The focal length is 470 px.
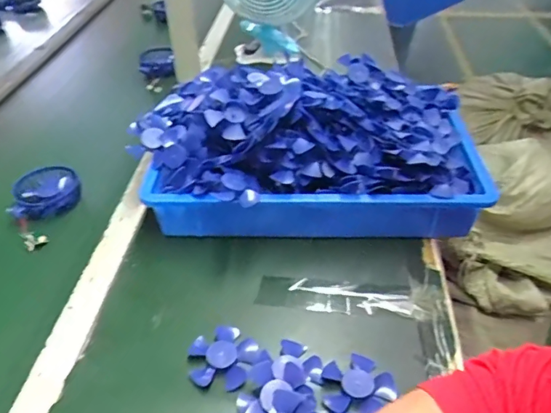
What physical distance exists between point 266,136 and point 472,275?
1.478 feet

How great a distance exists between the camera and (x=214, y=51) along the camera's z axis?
1.019m

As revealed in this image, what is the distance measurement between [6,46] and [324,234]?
105.4 cm

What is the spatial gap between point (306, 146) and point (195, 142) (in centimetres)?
14.2

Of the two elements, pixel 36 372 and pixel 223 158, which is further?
pixel 223 158

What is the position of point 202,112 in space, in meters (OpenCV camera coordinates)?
(-0.092, -0.118, 0.590)

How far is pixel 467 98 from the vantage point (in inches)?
50.40

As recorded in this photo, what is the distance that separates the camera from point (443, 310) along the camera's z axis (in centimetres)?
52.8

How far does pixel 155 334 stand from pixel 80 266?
157 millimetres

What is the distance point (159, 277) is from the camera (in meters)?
0.572

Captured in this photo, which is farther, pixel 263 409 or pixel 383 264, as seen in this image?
pixel 383 264

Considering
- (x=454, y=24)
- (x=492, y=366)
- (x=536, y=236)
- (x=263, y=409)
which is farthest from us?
(x=454, y=24)

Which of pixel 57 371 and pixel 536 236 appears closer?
pixel 57 371

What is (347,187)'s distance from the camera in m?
0.566

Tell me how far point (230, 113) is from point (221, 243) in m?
0.169

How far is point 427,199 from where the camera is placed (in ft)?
1.813

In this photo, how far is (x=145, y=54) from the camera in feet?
3.195

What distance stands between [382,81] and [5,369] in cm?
60.4

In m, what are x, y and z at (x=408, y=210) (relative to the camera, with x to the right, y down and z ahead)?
(0.158, 0.005, 0.559)

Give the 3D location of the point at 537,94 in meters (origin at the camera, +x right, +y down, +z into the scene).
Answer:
(0.646, -0.275, 1.159)

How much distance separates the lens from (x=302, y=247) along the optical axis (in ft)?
1.995

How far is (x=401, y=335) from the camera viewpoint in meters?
0.508

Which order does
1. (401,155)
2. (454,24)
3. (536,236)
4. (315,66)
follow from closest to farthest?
1. (401,155)
2. (536,236)
3. (315,66)
4. (454,24)
